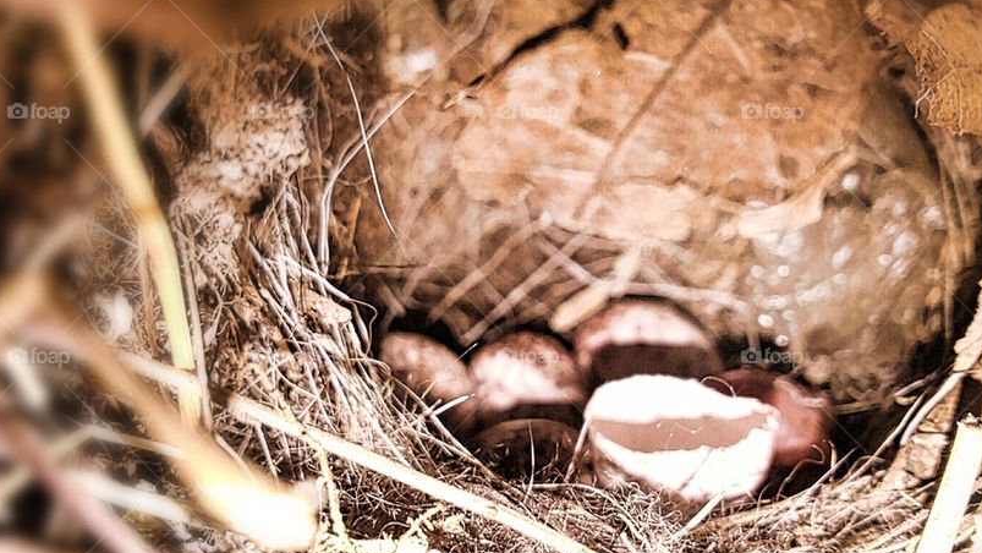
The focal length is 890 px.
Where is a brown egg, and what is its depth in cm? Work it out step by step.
Pixel: (679, 438)
Opposite edges: (586, 423), (772, 453)
Span in the image = √((772 - 586)² + (453 - 423)²) = 188 px
Physical span ≈ 1.9 cm
Depth = focal length × physical span / span in the image = 890 × 1.9 / 188 = 9.0 cm
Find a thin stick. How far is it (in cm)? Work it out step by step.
Pixel: (133, 193)
Opposite edges: (71, 3), (199, 417)
Span in the image = √((199 - 71)² + (417 - 3)²) = 433 px
Physical span ≈ 3.3 cm
Depth = focal length × physical span / span in the image = 890 × 3.3 / 433 = 6.8 cm
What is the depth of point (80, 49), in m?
0.06
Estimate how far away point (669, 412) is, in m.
0.09
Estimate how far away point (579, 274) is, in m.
0.10
